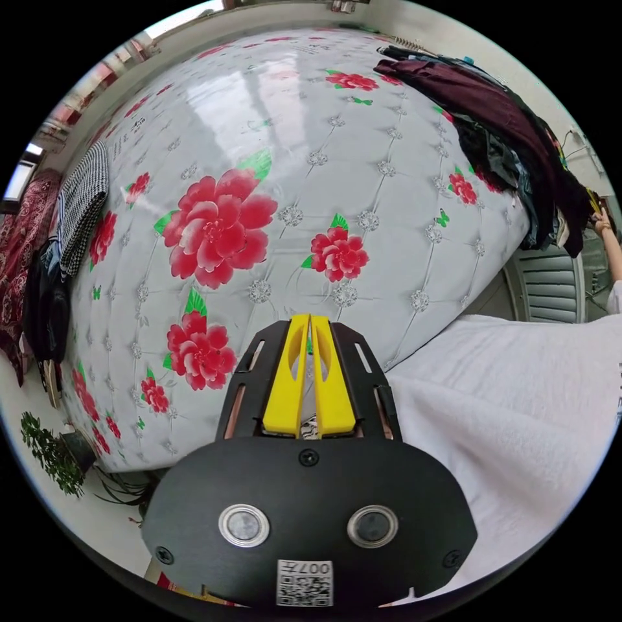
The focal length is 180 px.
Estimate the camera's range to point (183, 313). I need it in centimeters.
24 centimeters.
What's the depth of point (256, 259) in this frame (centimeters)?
24 centimeters.
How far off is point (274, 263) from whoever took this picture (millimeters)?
238 millimeters.
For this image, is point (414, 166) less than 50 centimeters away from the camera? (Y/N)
Y.
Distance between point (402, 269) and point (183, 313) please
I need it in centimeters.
34 centimeters.
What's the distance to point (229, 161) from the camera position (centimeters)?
22 centimeters.
